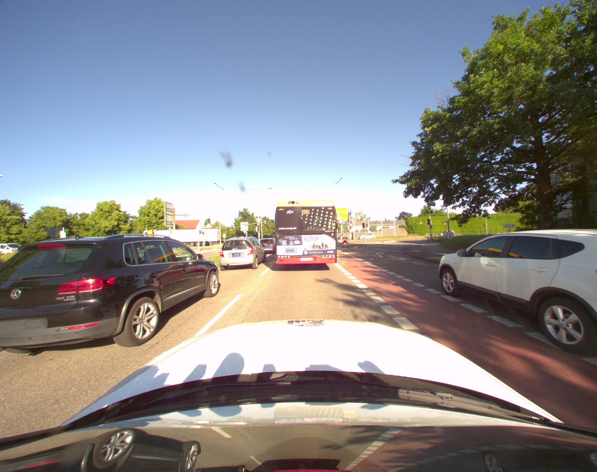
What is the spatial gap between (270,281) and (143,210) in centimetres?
6064

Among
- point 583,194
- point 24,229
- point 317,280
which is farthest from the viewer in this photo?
point 24,229

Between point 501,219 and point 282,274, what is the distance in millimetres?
84239

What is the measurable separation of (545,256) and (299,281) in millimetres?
6967

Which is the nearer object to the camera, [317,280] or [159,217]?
[317,280]

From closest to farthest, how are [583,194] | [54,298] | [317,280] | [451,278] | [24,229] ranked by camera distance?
[54,298]
[451,278]
[317,280]
[583,194]
[24,229]

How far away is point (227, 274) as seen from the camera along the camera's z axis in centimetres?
964

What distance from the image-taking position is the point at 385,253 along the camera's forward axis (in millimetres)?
17663

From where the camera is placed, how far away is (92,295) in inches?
112

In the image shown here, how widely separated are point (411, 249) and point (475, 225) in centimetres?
6220

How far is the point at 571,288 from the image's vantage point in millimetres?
2806

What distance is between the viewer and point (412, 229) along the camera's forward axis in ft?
212

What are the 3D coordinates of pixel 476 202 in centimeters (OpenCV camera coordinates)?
(1202, -219, 1546)

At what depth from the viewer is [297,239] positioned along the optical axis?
9135 millimetres

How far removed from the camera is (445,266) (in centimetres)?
568

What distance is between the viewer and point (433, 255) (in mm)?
13659

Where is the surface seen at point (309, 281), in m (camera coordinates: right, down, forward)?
(0.23, 1.54, 7.43)

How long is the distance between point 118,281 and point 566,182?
2247 cm

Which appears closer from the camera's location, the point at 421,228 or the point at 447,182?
the point at 447,182

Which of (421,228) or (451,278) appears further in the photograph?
(421,228)

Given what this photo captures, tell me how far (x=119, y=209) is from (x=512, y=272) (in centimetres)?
7650

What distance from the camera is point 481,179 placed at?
11.6 metres

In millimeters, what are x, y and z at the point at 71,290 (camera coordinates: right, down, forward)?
(-2825, 667, 2725)
